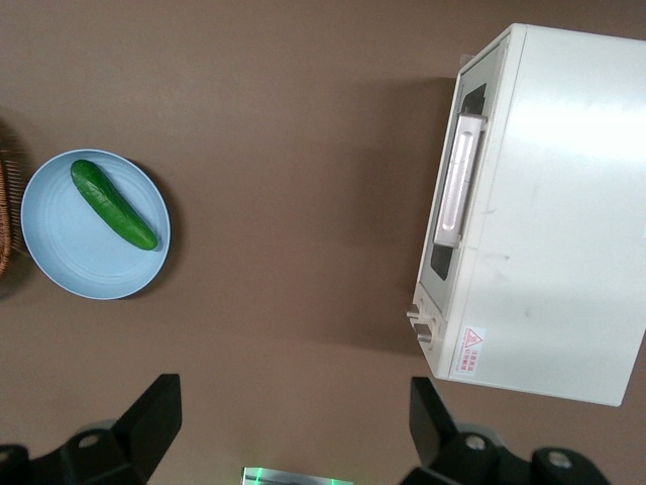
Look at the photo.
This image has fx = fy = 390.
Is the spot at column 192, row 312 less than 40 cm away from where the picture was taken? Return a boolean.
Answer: False
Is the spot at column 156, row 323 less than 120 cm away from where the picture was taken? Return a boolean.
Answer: True
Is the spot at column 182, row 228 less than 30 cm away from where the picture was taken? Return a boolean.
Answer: False
